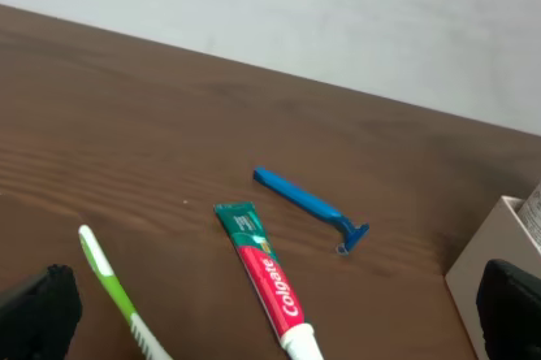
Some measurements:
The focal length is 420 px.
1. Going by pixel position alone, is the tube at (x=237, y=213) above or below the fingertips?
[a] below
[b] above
b
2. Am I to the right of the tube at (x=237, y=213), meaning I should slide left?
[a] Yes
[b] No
a
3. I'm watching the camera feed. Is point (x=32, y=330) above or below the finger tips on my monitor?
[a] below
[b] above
a
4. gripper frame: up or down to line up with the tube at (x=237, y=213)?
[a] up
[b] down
b
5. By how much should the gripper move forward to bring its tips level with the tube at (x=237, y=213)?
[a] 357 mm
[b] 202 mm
b
